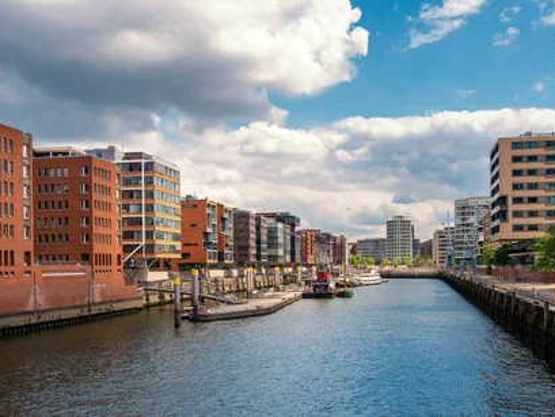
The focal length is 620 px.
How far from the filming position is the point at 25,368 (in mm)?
55891

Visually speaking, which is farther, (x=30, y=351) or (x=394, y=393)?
(x=30, y=351)

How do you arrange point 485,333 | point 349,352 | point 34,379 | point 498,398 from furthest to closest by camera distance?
1. point 485,333
2. point 349,352
3. point 34,379
4. point 498,398

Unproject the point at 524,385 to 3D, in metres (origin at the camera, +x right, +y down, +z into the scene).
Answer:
(19.00, 13.57, 46.83)

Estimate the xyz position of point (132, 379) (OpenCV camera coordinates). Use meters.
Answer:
(-11.89, 14.05, 51.62)

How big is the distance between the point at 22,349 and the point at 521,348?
53.2 meters

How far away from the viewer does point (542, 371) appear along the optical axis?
51.8 m

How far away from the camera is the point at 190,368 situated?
5608 centimetres

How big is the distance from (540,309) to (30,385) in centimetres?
4856

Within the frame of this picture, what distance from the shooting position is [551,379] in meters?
48.2

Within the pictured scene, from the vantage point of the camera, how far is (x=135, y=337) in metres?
77.8

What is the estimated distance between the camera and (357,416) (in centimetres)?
4060

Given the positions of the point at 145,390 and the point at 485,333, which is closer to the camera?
the point at 145,390

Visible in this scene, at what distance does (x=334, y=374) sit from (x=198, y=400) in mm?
14104

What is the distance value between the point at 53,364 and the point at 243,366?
1746 cm

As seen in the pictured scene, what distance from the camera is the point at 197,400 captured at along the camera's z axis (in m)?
44.6

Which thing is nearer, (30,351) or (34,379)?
(34,379)

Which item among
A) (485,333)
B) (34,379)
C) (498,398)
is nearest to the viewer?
(498,398)

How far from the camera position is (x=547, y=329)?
192 ft

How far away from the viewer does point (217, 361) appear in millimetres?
59354

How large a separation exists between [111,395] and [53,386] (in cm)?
592

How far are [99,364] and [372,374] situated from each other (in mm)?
25238

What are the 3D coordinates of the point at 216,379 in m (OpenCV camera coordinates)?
(-5.01, 14.10, 51.47)
